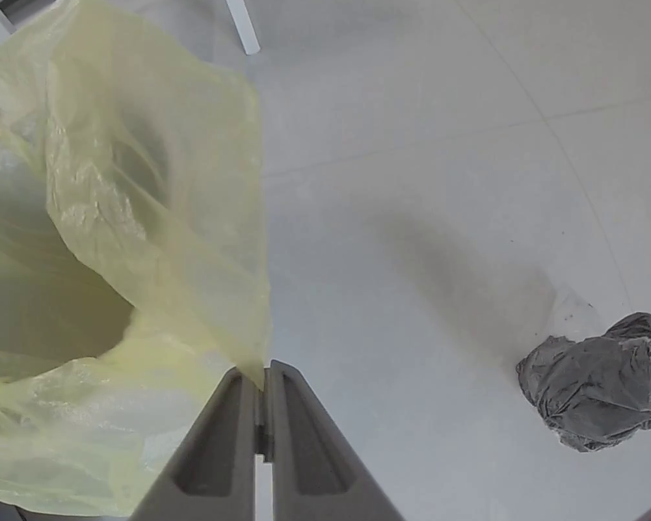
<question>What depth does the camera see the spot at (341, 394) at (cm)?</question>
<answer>33.1 cm or so.</answer>
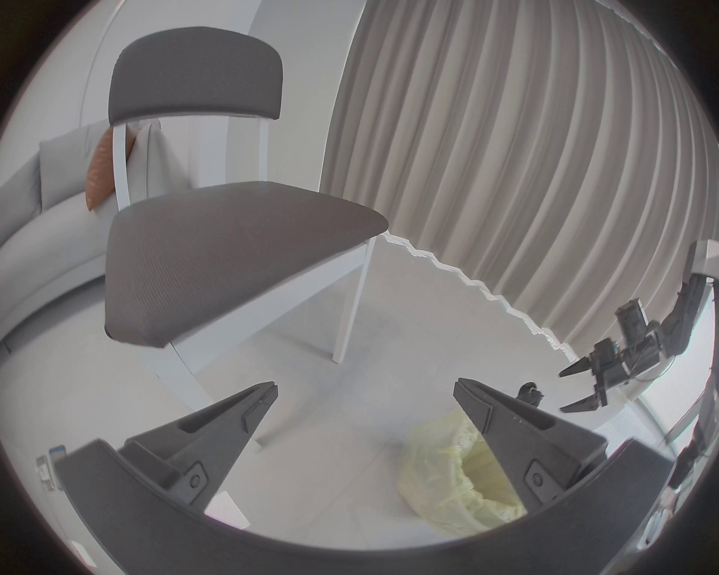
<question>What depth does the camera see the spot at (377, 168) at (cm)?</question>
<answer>145.9 cm or so.</answer>
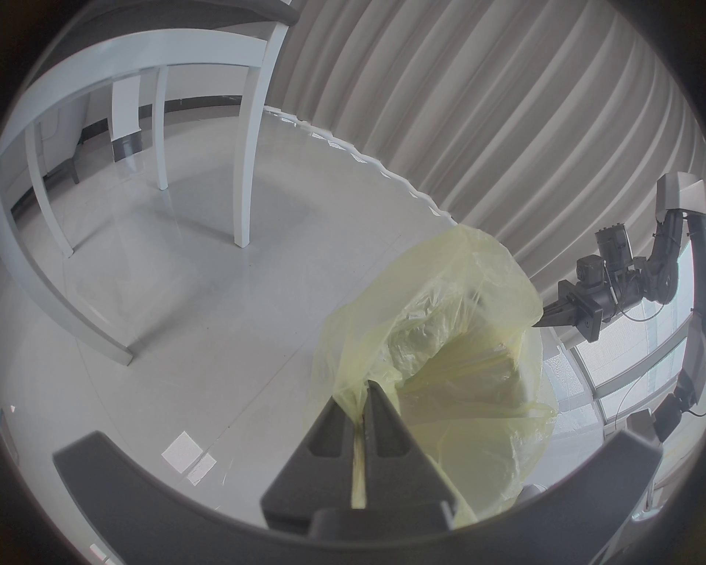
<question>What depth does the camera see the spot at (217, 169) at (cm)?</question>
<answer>52.8 cm or so.</answer>
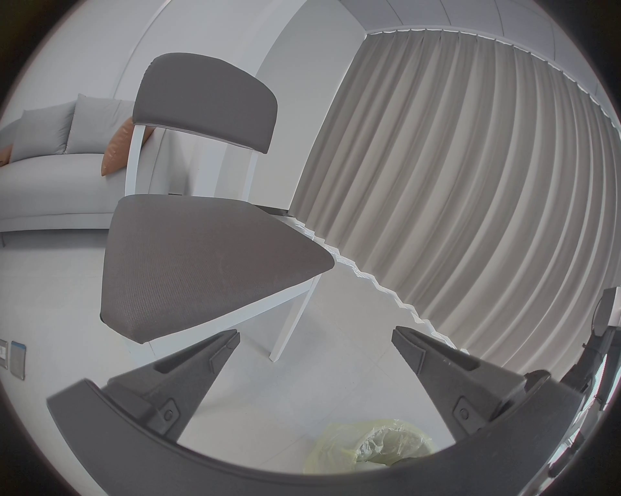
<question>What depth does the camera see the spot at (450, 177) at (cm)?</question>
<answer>97.7 cm or so.</answer>
